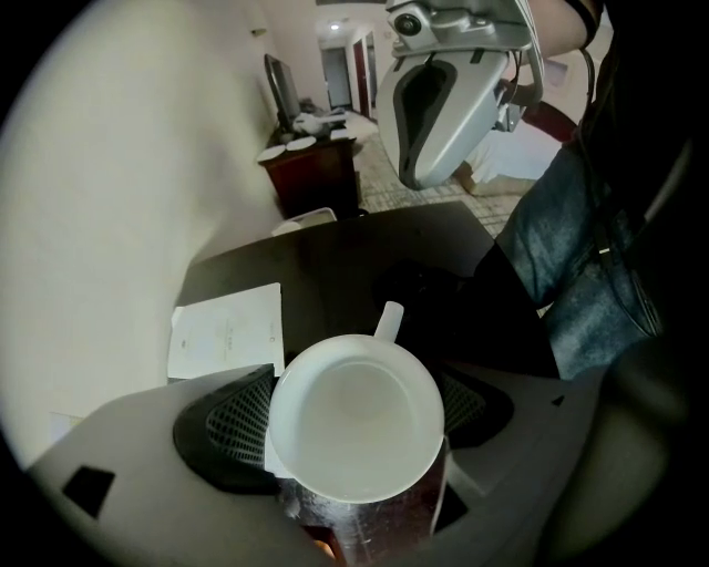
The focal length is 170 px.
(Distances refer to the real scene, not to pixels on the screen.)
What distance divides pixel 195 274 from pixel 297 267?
0.705 ft

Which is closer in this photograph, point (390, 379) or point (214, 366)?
point (390, 379)

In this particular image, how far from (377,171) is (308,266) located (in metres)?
1.976

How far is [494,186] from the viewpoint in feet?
4.235

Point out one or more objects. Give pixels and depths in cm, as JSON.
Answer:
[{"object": "white cup", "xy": [355, 411], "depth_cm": 7.5}, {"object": "dark table", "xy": [366, 265], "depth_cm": 21.3}]

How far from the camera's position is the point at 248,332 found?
0.597 ft

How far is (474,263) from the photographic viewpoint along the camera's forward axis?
19.9cm

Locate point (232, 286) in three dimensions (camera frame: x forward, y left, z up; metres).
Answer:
(0.218, 0.178, -0.009)

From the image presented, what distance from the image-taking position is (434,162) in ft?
0.240

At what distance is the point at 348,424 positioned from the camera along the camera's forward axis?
2.87 inches

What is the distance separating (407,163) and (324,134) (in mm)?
896

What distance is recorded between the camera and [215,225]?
14.26 inches

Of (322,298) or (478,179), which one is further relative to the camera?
(478,179)

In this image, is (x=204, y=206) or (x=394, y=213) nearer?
(x=394, y=213)

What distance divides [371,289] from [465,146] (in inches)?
6.29

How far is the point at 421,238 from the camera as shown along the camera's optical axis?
22.5cm

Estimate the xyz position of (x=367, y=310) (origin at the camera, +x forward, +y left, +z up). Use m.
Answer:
(0.185, -0.017, -0.034)

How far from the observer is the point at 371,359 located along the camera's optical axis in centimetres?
7.5
